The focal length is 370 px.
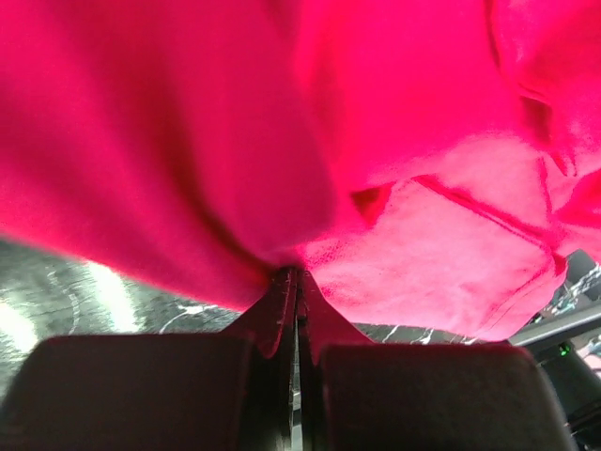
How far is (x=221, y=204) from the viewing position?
0.384ft

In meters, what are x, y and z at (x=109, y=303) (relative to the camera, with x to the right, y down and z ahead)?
(-0.067, 0.026, 0.127)

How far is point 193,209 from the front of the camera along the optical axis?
11.5 centimetres

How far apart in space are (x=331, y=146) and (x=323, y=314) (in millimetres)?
55

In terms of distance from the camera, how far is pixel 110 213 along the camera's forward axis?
104 mm

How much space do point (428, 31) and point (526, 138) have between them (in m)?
0.063

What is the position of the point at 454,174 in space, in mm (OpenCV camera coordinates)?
(59, -21, 141)

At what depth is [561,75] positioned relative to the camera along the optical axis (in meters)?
0.127

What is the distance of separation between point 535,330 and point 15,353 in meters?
0.399

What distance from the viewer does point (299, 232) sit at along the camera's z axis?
0.416 ft

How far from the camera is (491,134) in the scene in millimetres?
132

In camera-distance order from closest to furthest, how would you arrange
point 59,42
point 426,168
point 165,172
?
point 59,42 < point 165,172 < point 426,168

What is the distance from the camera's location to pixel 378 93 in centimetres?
11.4

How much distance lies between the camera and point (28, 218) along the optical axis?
9.6 centimetres

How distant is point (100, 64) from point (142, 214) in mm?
42

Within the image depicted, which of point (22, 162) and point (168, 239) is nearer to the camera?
point (22, 162)

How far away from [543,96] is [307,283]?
0.109 metres

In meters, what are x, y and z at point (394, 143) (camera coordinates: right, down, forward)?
(0.031, -0.029, 0.122)

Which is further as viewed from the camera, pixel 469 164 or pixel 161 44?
pixel 469 164

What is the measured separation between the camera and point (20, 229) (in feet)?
0.318

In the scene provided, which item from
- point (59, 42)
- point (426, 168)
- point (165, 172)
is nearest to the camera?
point (59, 42)

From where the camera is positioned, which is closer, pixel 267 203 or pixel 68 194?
pixel 68 194
